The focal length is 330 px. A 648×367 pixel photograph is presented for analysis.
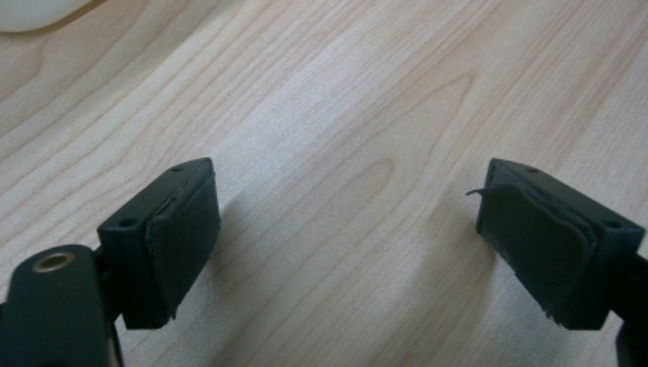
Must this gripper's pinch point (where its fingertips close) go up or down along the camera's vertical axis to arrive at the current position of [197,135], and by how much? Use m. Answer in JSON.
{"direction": "up", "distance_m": 0.019}

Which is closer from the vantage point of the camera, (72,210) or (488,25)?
(72,210)

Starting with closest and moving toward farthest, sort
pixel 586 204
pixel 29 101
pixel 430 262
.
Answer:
pixel 586 204 < pixel 430 262 < pixel 29 101

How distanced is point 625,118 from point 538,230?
8.9cm

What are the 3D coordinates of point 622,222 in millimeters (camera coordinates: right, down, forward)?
(49, 6, 54)

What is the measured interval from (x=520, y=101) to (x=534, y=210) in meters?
0.07

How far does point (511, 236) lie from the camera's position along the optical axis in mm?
73

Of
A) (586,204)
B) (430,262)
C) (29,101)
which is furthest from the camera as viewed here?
(29,101)

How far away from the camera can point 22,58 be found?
126 mm

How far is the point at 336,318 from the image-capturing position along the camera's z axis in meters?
0.09

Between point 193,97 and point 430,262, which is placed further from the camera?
point 193,97

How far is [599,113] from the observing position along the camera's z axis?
0.12m

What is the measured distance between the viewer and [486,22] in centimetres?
13.4

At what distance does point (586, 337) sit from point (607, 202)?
4.3cm

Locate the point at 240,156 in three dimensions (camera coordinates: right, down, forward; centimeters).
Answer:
(-2.8, -0.9, 11.0)

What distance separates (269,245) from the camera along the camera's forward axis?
3.91 inches

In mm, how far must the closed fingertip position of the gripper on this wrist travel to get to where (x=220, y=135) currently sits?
49

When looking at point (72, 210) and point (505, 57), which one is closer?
point (72, 210)

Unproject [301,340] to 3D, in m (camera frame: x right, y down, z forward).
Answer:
(-0.006, 0.042, 0.090)

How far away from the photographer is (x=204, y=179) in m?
0.09

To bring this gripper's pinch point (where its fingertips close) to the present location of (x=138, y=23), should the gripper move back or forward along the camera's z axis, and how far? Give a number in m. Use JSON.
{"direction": "forward", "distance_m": 0.021}

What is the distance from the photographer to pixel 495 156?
4.36 inches

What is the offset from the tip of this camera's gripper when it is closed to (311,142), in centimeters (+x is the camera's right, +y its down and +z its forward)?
(-1.4, -1.6, 0.1)

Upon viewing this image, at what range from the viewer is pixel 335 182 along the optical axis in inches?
4.21

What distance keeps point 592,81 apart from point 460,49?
0.05 meters

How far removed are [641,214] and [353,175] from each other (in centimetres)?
9.1

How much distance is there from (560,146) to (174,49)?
14.4 centimetres
